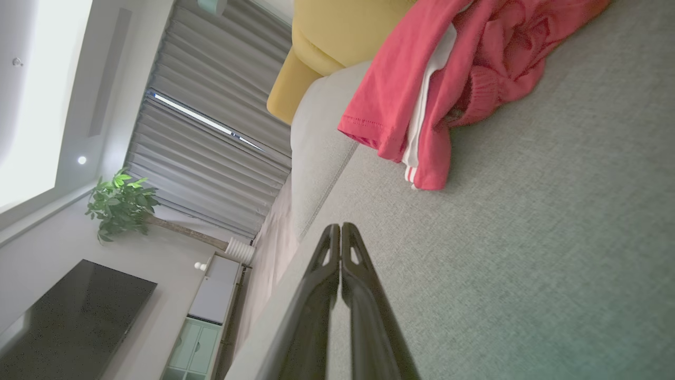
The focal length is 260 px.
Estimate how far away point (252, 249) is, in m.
3.56
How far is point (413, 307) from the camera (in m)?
0.18
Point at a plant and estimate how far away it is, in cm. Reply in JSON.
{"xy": [121, 203], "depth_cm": 282.4}
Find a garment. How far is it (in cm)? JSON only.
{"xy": [453, 69], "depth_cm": 16.7}
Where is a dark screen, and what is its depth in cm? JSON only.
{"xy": [68, 317], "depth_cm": 194.7}
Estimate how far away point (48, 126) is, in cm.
242.0
